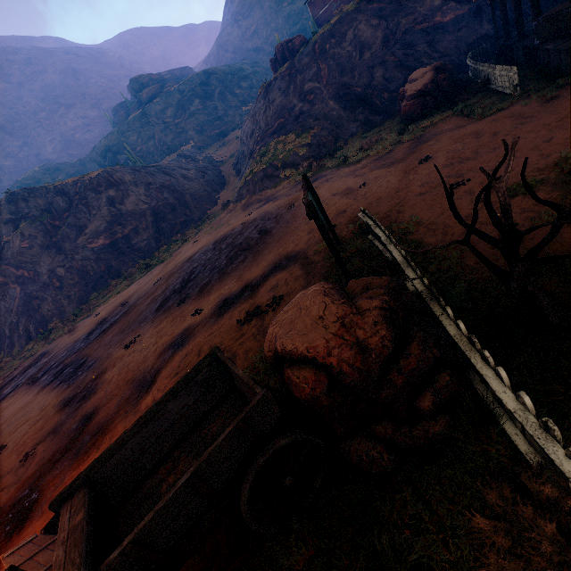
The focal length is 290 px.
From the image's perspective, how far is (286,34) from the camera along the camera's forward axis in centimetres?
6184

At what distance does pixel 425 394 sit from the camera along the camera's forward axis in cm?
328

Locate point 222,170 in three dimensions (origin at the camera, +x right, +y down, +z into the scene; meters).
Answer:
(-8.69, -15.84, 39.44)

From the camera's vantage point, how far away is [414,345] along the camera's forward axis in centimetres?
333

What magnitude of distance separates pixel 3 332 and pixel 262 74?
63.1 meters

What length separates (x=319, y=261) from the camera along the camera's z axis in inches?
337

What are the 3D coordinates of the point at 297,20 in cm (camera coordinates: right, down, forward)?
(255, -5628, 6053)

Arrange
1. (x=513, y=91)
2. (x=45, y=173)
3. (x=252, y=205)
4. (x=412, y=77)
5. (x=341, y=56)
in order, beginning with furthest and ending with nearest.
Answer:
(x=45, y=173)
(x=341, y=56)
(x=252, y=205)
(x=412, y=77)
(x=513, y=91)

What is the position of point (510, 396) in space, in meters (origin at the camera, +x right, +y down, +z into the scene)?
(2.02, 1.00, 2.56)

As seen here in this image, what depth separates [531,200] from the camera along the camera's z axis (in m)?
5.88

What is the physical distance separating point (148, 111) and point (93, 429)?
66.0 m

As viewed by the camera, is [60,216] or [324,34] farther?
[60,216]

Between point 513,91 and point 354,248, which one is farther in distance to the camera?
point 513,91

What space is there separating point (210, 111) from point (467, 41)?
1807 inches

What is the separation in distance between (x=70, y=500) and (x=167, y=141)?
207ft

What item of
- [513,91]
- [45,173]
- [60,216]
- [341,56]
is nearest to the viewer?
[513,91]

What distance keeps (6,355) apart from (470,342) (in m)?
34.9

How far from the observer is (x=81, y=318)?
73.7 ft

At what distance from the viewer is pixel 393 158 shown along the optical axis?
42.6ft

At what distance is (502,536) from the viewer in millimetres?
2332

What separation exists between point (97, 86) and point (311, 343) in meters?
107

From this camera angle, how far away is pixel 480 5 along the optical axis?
72.6ft

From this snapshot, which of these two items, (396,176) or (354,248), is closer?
(354,248)
